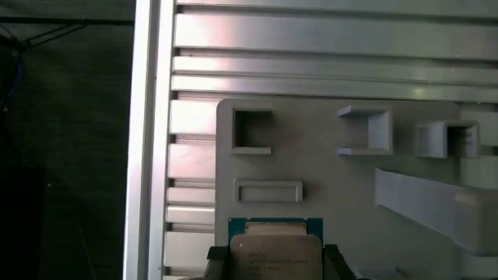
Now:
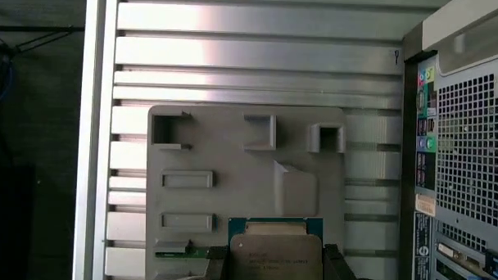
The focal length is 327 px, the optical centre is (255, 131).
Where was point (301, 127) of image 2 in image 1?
[409, 126]
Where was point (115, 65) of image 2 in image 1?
[174, 48]
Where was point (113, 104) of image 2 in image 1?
[171, 97]
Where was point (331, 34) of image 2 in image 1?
[440, 12]
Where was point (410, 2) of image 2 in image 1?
out of view
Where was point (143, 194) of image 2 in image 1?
[210, 209]
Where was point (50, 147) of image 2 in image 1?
[61, 148]
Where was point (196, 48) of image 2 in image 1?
[276, 28]
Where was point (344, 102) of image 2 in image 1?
[458, 96]
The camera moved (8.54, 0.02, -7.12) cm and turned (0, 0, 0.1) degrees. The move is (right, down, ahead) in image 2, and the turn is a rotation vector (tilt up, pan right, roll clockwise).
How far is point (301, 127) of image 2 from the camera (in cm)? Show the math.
In image 1: (409, 126)
Lens distortion: small
Without the rotation = (409, 126) rotated by (0, 0, -0.1) degrees = (409, 126)
Parallax in x = 409 − 301 = 108 px
Pixels from centre = 409 − 255 = 154 px
Depth = (focal length × move right − pixels from centre × move ahead) / parallax = (327 × 8.54 − 154 × (-7.12)) / 108 = (2792.58 − (-1096.48)) / 108 = 3889.06 / 108 = 36.0 cm
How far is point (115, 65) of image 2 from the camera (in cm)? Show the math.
In image 1: (174, 48)
Lens distortion: small
Without the rotation = (174, 48) rotated by (0, 0, -0.1) degrees = (174, 48)
Parallax in x = 174 − 115 = 59 px
Pixels from centre = 174 − 255 = -81 px
Depth = (focal length × move right − pixels from centre × move ahead) / parallax = (327 × 8.54 − (-81) × (-7.12)) / 59 = (2792.58 − 576.72) / 59 = 2215.86 / 59 = 37.6 cm
